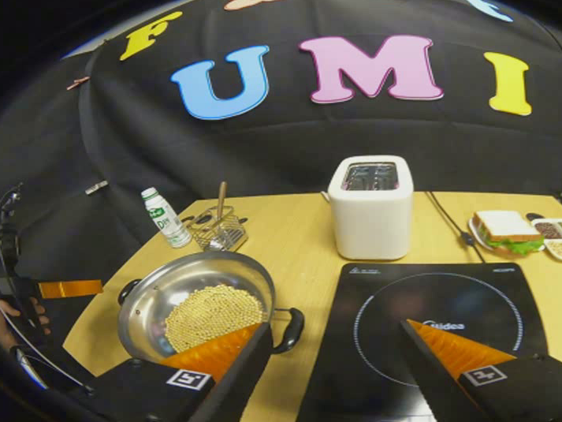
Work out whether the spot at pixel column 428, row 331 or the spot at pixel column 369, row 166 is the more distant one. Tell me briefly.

the spot at pixel column 369, row 166

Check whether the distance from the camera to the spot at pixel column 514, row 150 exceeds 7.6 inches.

yes

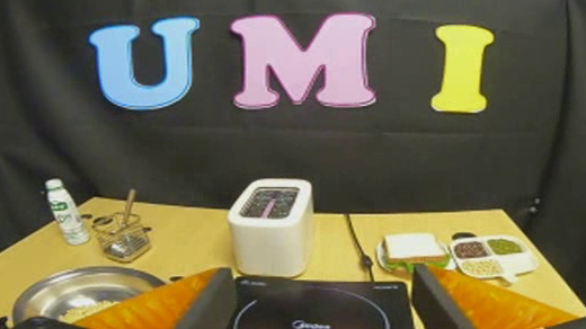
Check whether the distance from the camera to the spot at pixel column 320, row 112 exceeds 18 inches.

yes

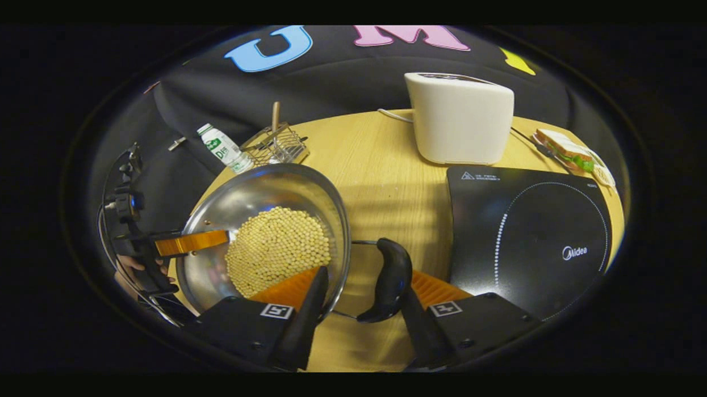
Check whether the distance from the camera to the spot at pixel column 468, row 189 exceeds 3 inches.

yes

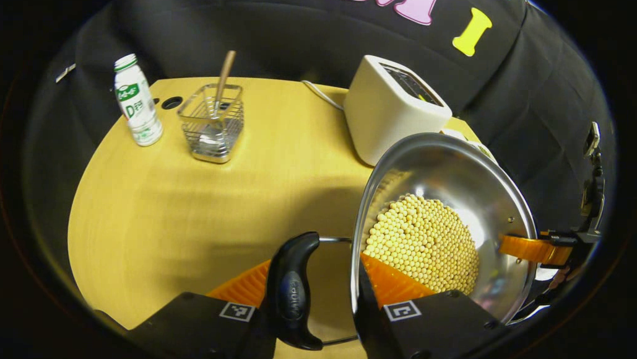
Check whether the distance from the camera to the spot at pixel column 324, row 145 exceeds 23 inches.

no

